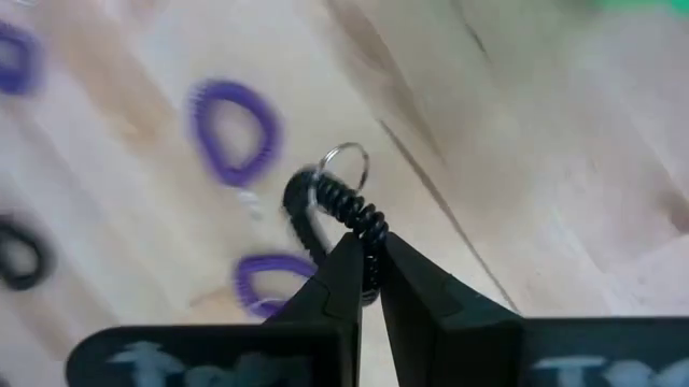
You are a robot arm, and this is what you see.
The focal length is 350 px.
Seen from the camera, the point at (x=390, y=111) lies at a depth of 17.1 cm.
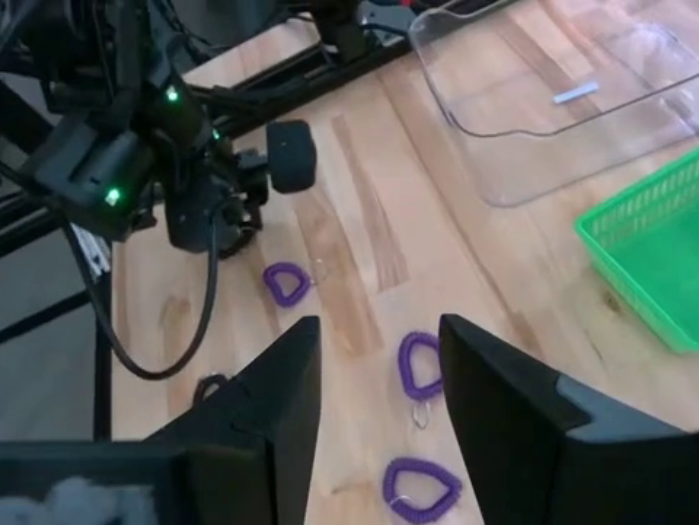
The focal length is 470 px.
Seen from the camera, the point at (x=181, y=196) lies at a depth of 36.3 cm.
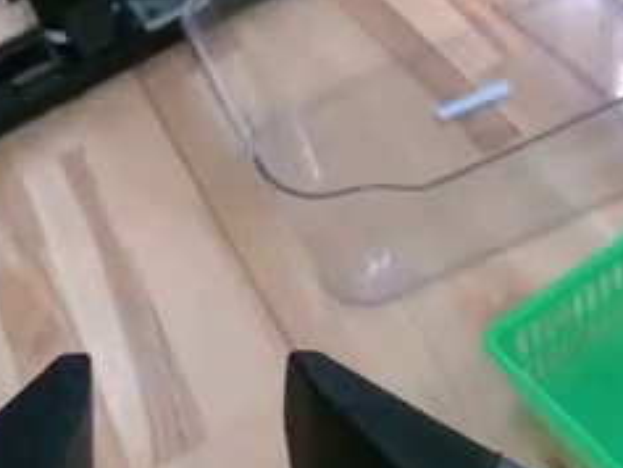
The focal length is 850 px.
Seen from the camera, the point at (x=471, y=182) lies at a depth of 48.5 cm.
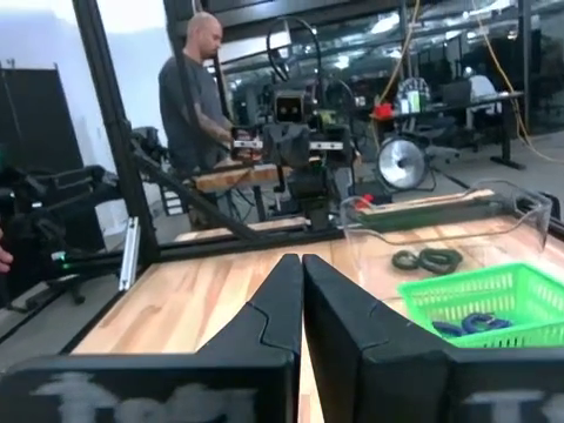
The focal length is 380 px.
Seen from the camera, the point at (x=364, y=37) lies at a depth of 453.5 cm.
